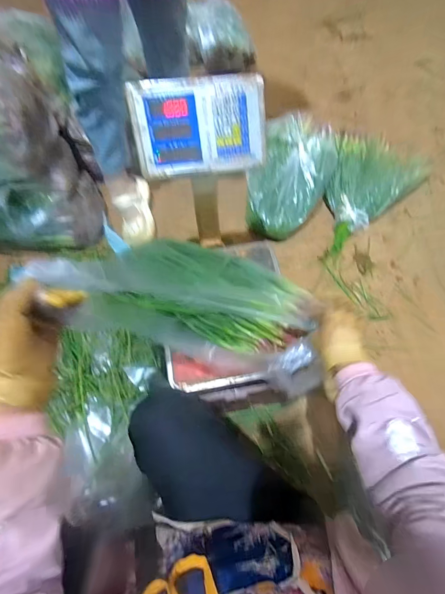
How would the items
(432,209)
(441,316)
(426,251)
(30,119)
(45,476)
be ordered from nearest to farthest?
(45,476), (30,119), (441,316), (426,251), (432,209)

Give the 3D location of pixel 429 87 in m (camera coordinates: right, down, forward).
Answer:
(0.976, -0.974, 1.447)

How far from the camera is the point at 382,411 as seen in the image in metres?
0.38

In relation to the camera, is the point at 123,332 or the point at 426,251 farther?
the point at 426,251

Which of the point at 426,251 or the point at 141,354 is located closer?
the point at 141,354

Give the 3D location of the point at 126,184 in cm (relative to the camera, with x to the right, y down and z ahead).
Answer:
(-31.3, -36.1, 103.0)

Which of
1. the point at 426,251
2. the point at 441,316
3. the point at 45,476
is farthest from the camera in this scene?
the point at 426,251

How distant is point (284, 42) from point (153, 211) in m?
1.24

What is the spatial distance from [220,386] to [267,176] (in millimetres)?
704

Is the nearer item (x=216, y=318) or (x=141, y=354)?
(x=216, y=318)

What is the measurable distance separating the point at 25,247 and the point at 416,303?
1.27 metres

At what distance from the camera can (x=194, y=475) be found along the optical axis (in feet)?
1.46

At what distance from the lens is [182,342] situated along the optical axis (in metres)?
0.64

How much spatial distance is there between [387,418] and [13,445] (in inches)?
16.21

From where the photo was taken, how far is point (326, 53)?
4.987 feet

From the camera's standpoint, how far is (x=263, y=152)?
23.29 inches

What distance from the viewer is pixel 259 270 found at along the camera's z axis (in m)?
0.65

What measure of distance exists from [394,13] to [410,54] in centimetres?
45.0

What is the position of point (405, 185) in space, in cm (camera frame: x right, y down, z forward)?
(63.9, -38.3, 106.0)

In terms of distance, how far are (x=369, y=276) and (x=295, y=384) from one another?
0.61 meters

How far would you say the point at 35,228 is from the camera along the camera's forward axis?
0.94 m

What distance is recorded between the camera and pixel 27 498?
0.25 metres

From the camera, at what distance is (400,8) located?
1.70 metres
